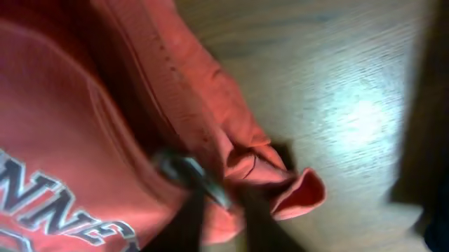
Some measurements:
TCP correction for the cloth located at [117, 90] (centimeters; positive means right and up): -7, +3
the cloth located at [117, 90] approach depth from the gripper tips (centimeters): 8
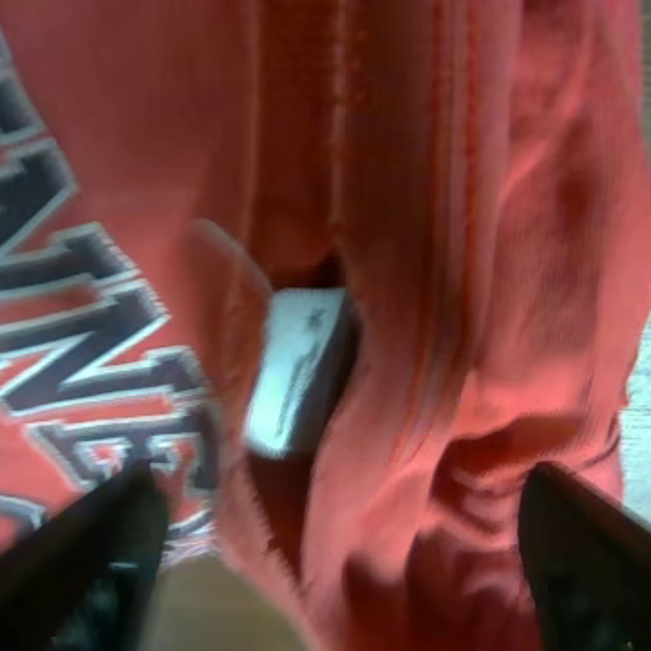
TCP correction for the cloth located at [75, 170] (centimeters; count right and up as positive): -4, +6
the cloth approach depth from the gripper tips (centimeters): 2
